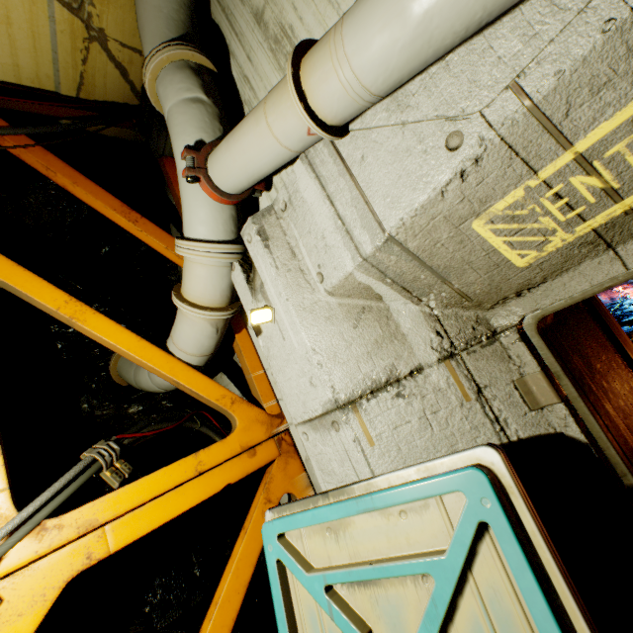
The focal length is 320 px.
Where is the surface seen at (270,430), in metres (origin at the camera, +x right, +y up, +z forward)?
(-0.48, -1.20, 3.32)

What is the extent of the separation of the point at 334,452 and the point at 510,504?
1108 mm

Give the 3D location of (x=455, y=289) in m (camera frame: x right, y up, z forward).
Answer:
(0.82, 0.16, 1.86)

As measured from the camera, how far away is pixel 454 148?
138cm

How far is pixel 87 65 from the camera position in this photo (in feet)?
12.2

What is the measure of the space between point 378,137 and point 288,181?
79 centimetres

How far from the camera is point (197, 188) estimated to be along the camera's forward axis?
8.36 ft

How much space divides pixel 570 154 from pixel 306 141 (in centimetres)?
126

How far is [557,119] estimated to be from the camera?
1.17m

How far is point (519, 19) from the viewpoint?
113 cm

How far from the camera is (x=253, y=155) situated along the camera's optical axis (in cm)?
204

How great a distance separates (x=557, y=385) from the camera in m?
1.79

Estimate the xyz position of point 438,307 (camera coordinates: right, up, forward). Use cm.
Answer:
(77, 6, 199)

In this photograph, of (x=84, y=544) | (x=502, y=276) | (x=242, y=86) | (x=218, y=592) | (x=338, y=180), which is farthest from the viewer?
(x=242, y=86)

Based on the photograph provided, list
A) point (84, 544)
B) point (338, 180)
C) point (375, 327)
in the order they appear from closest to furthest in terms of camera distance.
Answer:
point (338, 180), point (375, 327), point (84, 544)

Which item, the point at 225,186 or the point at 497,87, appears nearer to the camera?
the point at 497,87

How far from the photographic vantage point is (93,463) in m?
2.65

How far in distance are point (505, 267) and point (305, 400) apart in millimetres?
1563

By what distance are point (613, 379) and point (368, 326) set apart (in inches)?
74.6

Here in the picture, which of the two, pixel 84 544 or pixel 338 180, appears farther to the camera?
pixel 84 544

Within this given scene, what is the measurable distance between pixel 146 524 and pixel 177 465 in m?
0.45

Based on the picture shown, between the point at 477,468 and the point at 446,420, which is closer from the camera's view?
the point at 477,468

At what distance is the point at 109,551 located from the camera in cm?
229
